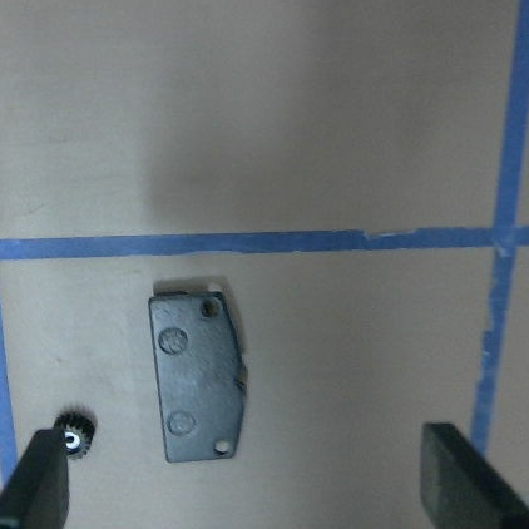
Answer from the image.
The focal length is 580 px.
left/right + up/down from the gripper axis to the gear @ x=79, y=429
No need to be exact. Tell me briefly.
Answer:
It's 7cm to the left and 5cm down.
